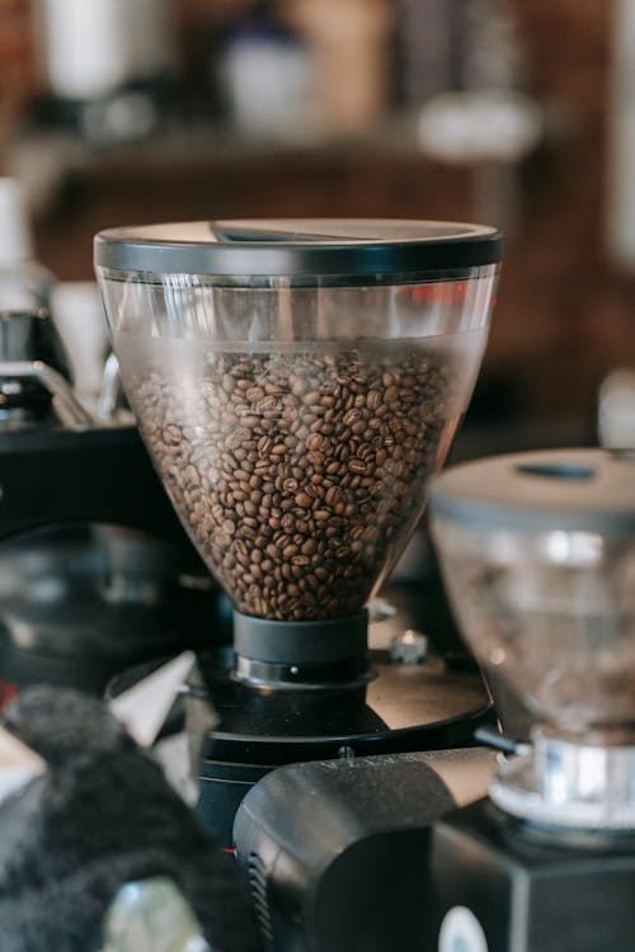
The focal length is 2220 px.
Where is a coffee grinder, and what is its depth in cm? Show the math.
Pixel: (304, 458)
Edges: (288, 220), (319, 758)
Span in pixels = √((319 - 288)² + (758 - 220)²) = 539 px
True span ≈ 27.0 cm
Depth = focal length · true span / span in pixels = 2220 · 27.0 / 539 = 111.2 cm
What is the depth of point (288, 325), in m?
1.077
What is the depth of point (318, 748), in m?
1.083
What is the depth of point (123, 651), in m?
1.343
